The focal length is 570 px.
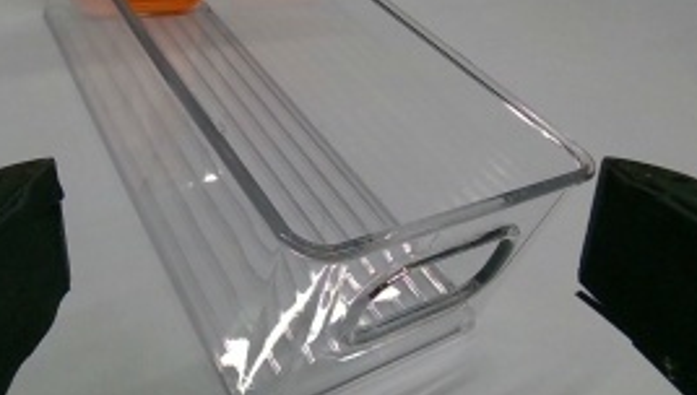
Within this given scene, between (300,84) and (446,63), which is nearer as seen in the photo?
(446,63)

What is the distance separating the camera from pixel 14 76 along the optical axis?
0.23 metres

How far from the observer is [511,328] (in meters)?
0.21

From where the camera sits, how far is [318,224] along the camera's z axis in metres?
0.22

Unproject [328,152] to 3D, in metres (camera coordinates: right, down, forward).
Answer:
(-0.009, -0.021, 0.257)

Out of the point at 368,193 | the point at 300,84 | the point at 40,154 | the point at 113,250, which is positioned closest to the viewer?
the point at 113,250

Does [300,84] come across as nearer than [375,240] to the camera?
No

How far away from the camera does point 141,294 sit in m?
0.17

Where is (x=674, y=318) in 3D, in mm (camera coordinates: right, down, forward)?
(44, 16, 82)

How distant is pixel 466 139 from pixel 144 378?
0.456 feet

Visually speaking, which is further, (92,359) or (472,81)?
(472,81)

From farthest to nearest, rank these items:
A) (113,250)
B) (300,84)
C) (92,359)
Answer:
1. (300,84)
2. (113,250)
3. (92,359)

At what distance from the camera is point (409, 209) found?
0.793ft

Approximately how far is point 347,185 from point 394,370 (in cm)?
8.6

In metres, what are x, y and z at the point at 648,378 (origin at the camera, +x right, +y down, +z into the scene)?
(0.105, 0.063, 0.211)

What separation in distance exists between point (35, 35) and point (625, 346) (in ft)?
0.96

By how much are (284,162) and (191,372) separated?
0.346 ft

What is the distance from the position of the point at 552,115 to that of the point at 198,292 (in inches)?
9.56

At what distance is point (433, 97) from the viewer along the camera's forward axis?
0.22 m

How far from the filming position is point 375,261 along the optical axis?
0.13m

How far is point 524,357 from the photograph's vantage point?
0.20 meters

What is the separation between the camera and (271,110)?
0.27 m

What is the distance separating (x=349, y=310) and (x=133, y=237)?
0.09 m
